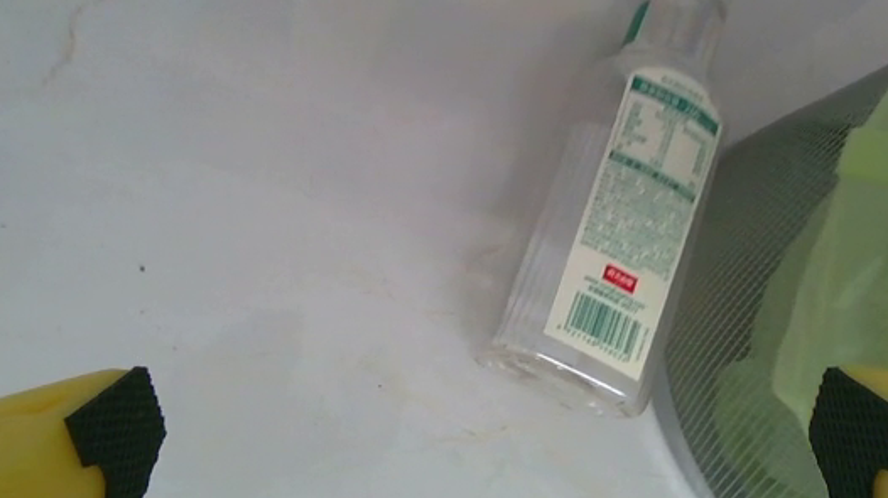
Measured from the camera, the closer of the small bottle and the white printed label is the small bottle.
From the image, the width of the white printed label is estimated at 1.5in.
